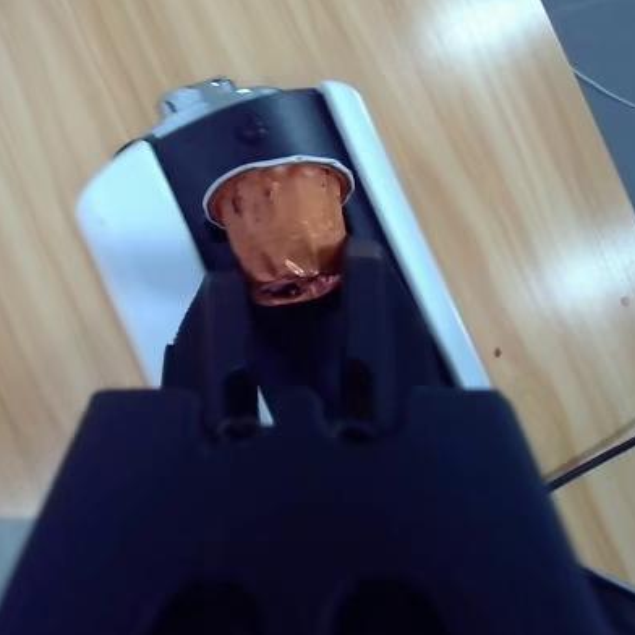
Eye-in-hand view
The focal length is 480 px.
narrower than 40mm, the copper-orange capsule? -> Yes.
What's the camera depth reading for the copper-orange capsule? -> ~109mm.
